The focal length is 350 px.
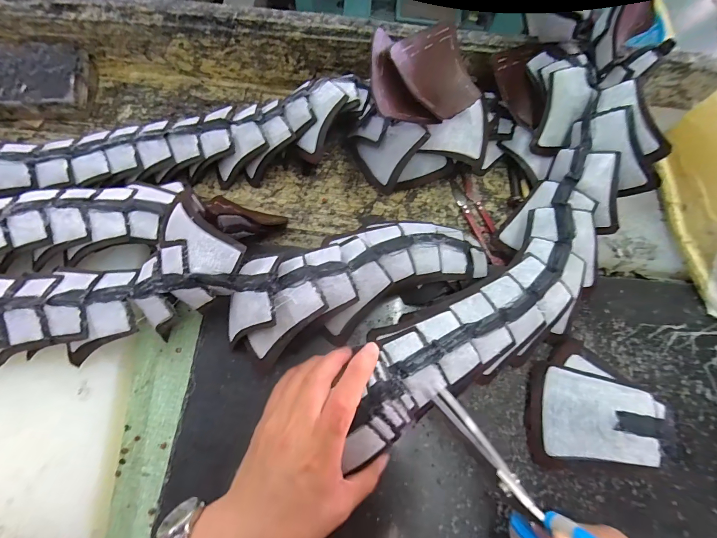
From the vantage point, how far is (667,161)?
352 mm

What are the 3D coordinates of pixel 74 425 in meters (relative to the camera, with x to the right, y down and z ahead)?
(-0.227, 0.125, 0.282)

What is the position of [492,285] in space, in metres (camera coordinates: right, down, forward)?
(0.109, 0.014, 0.289)

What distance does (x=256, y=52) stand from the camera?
1.275ft

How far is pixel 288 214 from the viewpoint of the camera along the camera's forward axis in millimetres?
377

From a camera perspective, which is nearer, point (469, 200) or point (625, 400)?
point (625, 400)

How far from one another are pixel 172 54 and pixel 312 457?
44.3cm

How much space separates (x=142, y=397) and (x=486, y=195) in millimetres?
390

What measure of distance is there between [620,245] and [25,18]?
65.2 cm

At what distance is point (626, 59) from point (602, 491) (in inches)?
14.70

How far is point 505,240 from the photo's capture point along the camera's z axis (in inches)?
13.54

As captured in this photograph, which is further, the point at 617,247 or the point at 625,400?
the point at 617,247

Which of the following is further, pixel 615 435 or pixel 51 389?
pixel 51 389

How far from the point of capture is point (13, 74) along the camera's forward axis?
372 millimetres

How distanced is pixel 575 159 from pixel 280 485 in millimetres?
347

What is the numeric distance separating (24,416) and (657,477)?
0.50m

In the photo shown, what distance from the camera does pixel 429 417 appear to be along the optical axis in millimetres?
286

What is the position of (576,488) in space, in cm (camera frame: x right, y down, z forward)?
(16.8, 17.0, 27.3)

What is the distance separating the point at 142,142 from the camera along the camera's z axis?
34.8 centimetres

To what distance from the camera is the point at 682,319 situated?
320mm

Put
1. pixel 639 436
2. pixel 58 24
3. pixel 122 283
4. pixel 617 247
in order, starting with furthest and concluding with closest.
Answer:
pixel 58 24, pixel 617 247, pixel 122 283, pixel 639 436

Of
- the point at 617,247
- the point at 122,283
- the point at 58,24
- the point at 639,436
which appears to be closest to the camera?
the point at 639,436

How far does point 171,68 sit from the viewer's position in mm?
415
